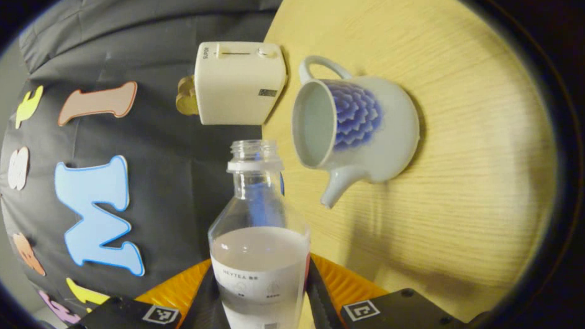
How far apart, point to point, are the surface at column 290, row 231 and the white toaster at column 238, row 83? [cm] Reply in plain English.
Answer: A string stretched from the surface at column 290, row 231 to the white toaster at column 238, row 83 would measure 28.1 cm.
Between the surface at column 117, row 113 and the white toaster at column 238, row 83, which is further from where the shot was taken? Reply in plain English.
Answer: Of the white toaster at column 238, row 83 and the surface at column 117, row 113, the one with the larger depth is the surface at column 117, row 113.
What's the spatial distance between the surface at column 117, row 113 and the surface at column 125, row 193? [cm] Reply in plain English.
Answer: distance from the surface at column 117, row 113 to the surface at column 125, row 193 is roughly 28.8 cm
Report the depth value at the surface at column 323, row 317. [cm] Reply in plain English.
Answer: The depth of the surface at column 323, row 317 is 6.8 cm.
